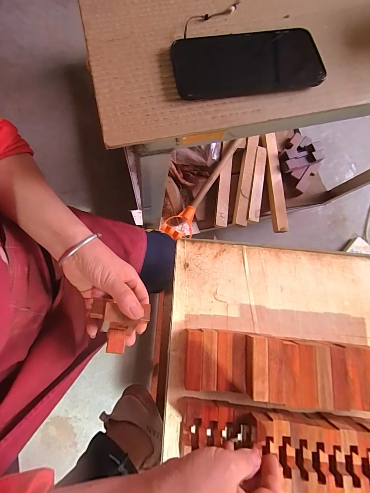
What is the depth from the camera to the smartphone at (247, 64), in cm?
29.5
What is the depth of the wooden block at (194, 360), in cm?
40.0
